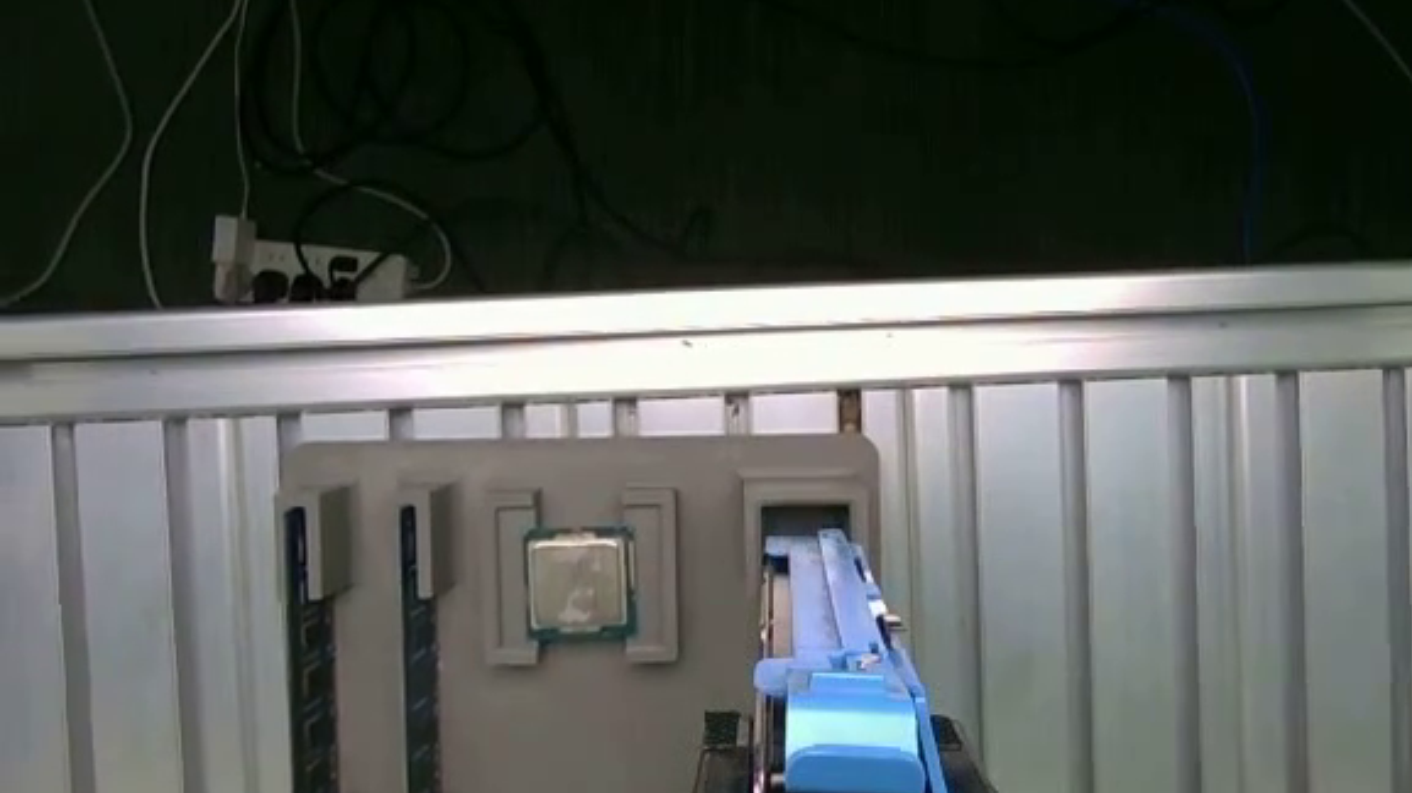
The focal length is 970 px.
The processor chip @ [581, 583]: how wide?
3.5 centimeters
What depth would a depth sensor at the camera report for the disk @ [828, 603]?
19.6 centimeters
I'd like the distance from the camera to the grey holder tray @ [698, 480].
33.8 centimeters
